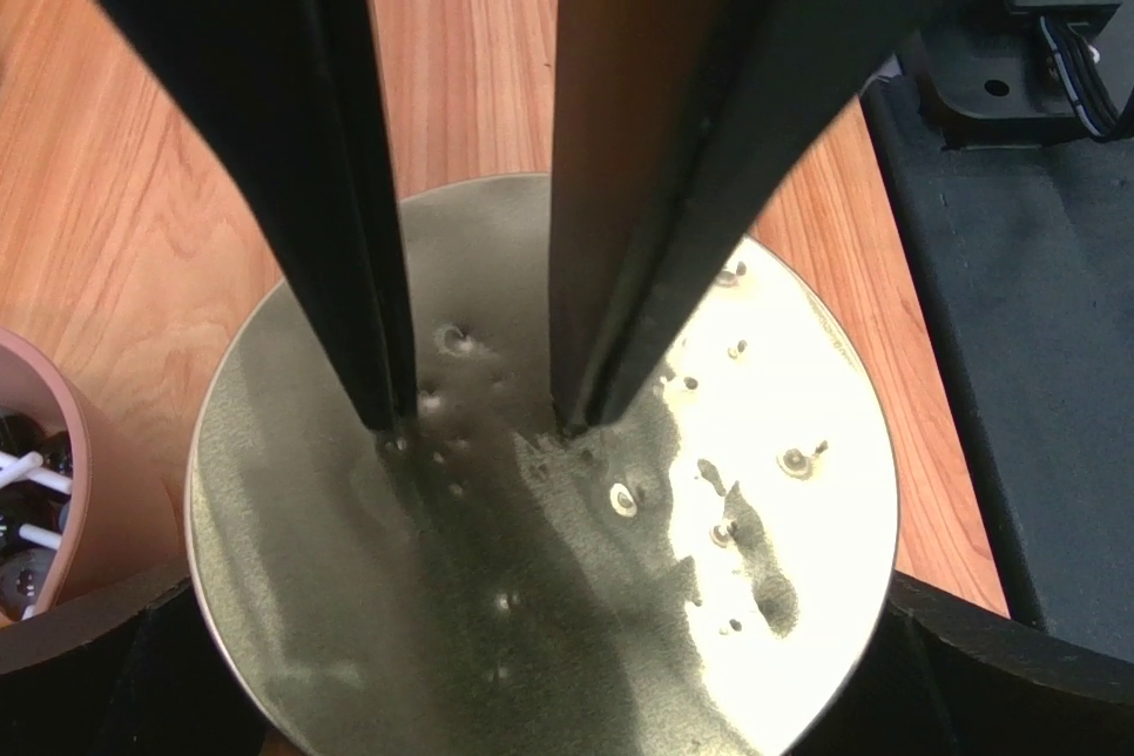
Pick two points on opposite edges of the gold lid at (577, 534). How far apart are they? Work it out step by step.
True size ≈ 7.7 cm
Endpoints: (199, 419), (873, 625)
Apparent size = √((873 − 199)² + (625 − 419)²) = 705 px
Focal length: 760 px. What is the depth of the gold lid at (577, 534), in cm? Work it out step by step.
Distance = focal length × true size / apparent size = 760 × 7.7 / 705 = 8.3 cm
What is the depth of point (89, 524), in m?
0.11
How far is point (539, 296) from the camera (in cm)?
9.4
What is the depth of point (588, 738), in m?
0.07
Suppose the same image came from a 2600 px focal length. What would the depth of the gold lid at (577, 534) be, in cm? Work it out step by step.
Distance = focal length × true size / apparent size = 2600 × 7.7 / 705 = 28.4 cm
